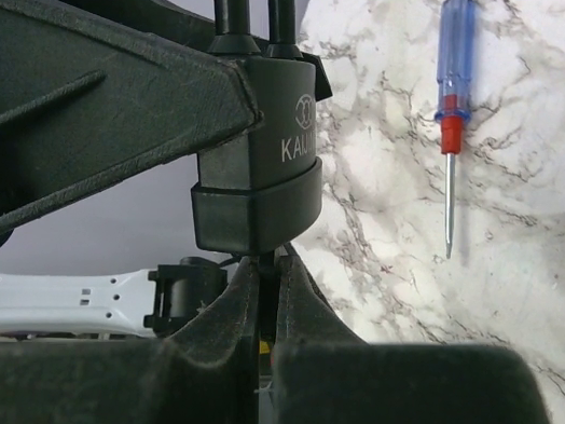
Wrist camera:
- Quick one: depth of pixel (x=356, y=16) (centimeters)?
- 46.1 cm
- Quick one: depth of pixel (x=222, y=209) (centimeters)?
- 10.8 cm
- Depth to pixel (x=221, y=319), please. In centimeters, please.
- 9.0 cm
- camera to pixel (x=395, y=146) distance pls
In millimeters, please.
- 366 mm
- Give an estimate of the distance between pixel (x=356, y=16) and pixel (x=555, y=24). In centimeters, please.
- 25.2 cm
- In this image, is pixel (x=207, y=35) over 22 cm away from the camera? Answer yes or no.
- no
